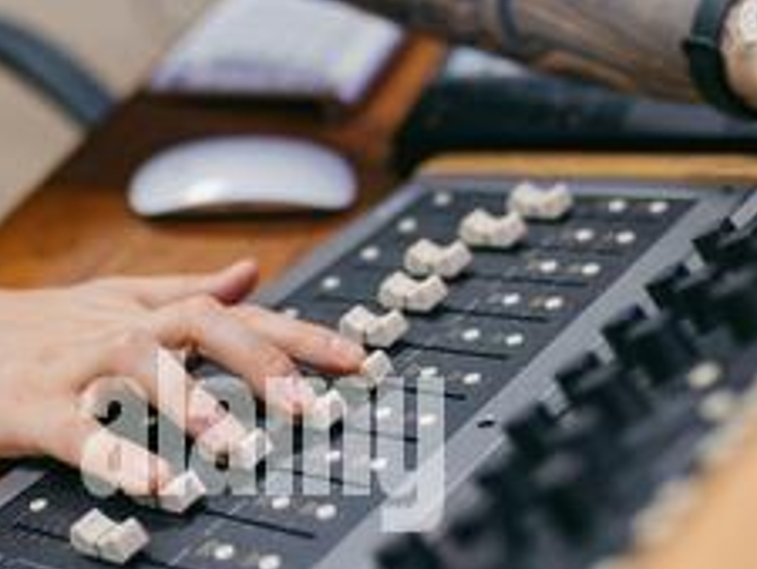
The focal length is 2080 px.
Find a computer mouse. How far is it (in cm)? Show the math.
Position in the image: (243, 180)
Endpoints: (132, 183), (354, 176)
Apparent span = sqrt((354 - 132)^2 + (183 - 176)^2) = 222 px
Physical span ≈ 10.4 cm
Depth = focal length * physical span / apparent span = 2080 * 10.4 / 222 = 97.4 cm
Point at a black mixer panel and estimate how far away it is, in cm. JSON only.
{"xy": [217, 567], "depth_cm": 68.8}
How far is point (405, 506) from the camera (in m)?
0.69
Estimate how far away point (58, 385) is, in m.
0.77
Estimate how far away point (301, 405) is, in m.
0.74
